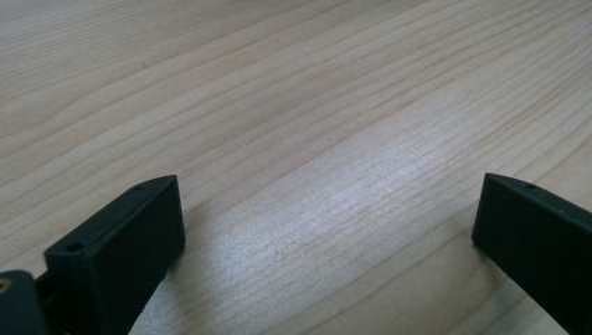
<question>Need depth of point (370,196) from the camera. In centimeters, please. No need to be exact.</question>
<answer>9</answer>
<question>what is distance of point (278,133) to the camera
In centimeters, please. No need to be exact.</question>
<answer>10</answer>
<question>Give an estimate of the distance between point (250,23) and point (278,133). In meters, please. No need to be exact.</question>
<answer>0.06</answer>
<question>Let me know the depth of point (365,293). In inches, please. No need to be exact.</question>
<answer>3</answer>
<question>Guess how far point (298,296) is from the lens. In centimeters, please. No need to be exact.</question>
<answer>8</answer>
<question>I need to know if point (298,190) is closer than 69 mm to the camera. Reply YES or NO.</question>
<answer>NO</answer>
